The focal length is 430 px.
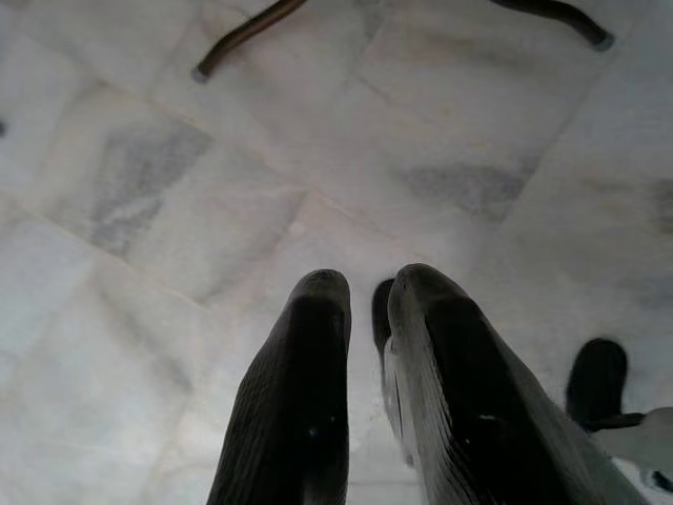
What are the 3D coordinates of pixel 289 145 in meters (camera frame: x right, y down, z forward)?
(-0.080, -0.168, 0.680)

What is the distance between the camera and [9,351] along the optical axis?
71.5cm

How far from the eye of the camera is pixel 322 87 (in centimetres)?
67.9

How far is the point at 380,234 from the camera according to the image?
0.659 meters

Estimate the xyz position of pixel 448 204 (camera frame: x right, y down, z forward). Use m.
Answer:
(0.164, -0.071, 0.652)

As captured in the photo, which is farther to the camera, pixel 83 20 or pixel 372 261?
pixel 83 20

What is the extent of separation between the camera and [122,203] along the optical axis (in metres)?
0.708

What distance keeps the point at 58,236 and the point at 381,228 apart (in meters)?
0.541

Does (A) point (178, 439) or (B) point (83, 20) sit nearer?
(A) point (178, 439)

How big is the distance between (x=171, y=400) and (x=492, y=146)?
25.11 inches

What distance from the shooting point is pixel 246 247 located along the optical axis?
2.223ft

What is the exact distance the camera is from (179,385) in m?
0.678

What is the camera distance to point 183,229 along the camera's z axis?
2.268 feet

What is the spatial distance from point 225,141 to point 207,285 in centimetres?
23.3

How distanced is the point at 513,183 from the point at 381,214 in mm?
204

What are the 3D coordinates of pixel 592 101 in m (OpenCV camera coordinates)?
(0.381, -0.227, 0.643)

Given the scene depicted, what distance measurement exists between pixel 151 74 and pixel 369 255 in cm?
49.0

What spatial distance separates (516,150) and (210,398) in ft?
1.992

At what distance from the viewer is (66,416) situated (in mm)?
697

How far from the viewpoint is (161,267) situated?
0.692 m
